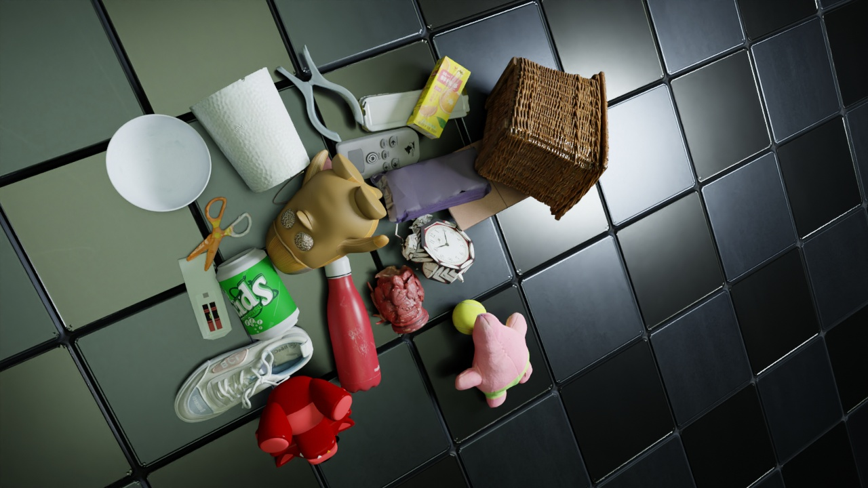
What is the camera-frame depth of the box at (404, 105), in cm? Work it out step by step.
Edges: (363, 114), (468, 101)
True size across the line of sight ≈ 19.2 cm
Size in pixels = sqrt((468 - 363)^2 + (114 - 101)^2) = 106 px
Focal length ≈ 620 px
Distance from the camera = focal length * true size / size in pixels = 620 * 19.2 / 106 = 112.3 cm
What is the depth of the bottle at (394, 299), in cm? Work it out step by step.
Edges: (391, 265), (405, 333)
True size across the line of sight ≈ 12.4 cm
Size in pixels = sqrt((405 - 391)^2 + (333 - 265)^2) = 69 px
Distance from the camera = focal length * true size / size in pixels = 620 * 12.4 / 69 = 111.4 cm
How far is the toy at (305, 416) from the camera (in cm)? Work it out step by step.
Edges: (258, 424), (354, 423)
True size across the line of sight ≈ 15.9 cm
Size in pixels = sqrt((354 - 258)^2 + (424 - 423)^2) = 96 px
Distance from the camera = focal length * true size / size in pixels = 620 * 15.9 / 96 = 102.7 cm
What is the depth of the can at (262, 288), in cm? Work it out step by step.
Edges: (235, 256), (281, 334)
True size across the line of sight ≈ 15.0 cm
Size in pixels = sqrt((281 - 235)^2 + (334 - 256)^2) = 91 px
Distance from the camera = focal length * true size / size in pixels = 620 * 15.0 / 91 = 102.2 cm
